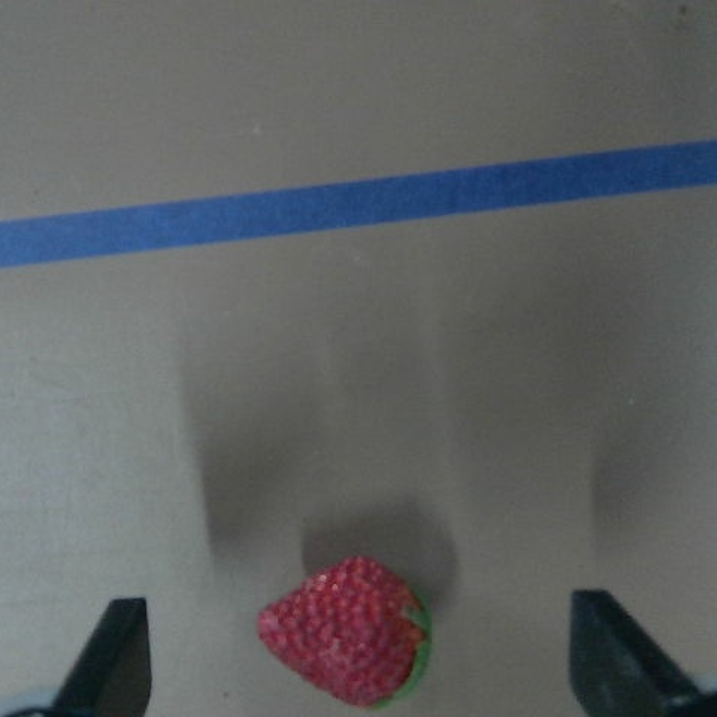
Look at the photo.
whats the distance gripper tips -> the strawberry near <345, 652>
13 millimetres.
